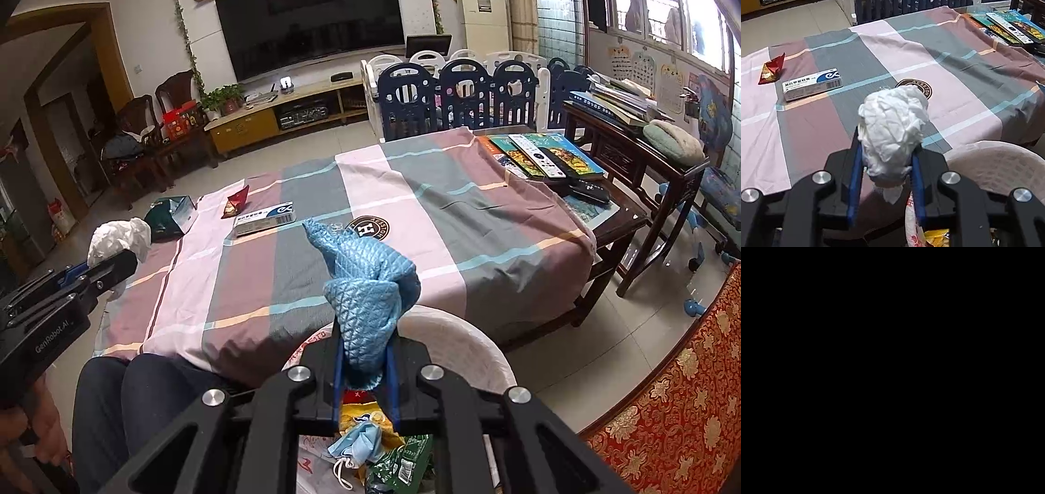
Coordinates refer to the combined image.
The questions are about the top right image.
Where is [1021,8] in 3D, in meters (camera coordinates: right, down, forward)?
(0.680, -0.558, 0.992)

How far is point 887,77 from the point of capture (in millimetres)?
550

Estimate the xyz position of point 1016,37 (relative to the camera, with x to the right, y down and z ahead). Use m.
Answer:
(0.384, -0.243, 0.621)

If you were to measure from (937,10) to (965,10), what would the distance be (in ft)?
0.44

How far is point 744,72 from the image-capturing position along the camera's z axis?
1.820 ft

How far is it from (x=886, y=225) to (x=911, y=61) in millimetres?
398

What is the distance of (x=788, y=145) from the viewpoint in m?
0.41

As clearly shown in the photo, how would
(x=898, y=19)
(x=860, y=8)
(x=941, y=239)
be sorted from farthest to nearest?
1. (x=860, y=8)
2. (x=898, y=19)
3. (x=941, y=239)

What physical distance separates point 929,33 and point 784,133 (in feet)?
1.71

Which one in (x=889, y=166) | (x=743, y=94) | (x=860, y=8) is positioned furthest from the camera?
(x=860, y=8)

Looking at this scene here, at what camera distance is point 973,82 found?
533mm

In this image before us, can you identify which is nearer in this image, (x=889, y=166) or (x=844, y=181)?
(x=844, y=181)

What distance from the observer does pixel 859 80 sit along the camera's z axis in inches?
21.35

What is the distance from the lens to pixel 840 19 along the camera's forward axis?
186.8 cm

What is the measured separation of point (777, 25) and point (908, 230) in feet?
6.88

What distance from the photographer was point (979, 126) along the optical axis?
44.8 cm

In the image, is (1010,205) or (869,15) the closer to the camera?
(1010,205)

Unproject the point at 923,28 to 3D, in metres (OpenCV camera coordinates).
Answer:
(0.103, -0.305, 0.721)

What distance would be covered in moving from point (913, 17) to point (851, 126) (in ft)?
1.76

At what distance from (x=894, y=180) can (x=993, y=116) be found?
410 mm

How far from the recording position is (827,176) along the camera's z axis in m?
0.08

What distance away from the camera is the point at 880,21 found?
0.77 m

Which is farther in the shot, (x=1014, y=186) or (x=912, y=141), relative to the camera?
(x=1014, y=186)
